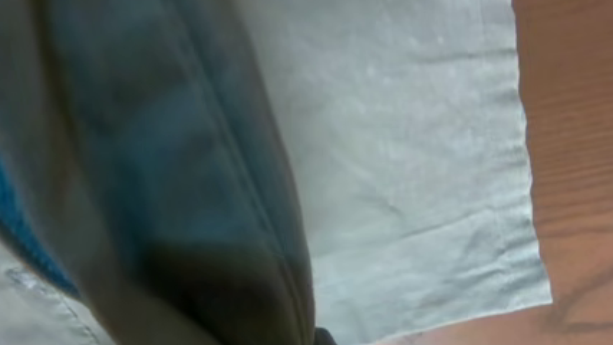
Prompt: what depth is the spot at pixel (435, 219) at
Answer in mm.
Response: 277mm

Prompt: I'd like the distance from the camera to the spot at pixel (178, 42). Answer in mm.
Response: 226mm

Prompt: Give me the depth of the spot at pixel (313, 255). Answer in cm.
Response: 27.0cm

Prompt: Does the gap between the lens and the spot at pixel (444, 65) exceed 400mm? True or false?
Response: False

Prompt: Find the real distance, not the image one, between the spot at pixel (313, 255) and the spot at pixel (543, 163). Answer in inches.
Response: 5.7in

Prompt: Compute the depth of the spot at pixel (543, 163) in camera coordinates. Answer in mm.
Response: 280mm

